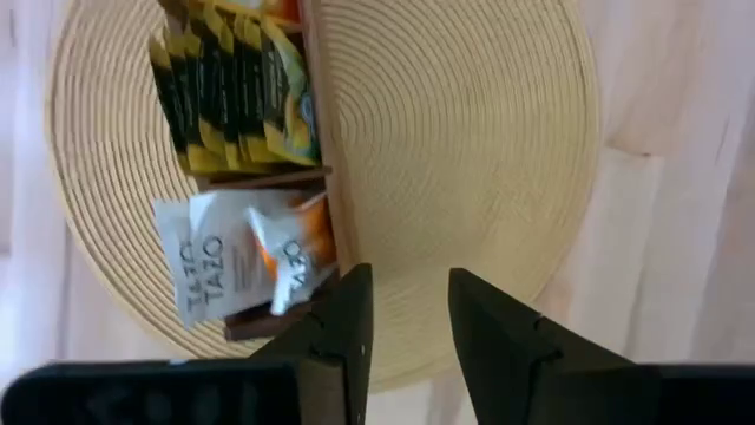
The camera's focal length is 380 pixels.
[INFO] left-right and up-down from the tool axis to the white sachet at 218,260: Left 9.4 centimeters, down 3.3 centimeters
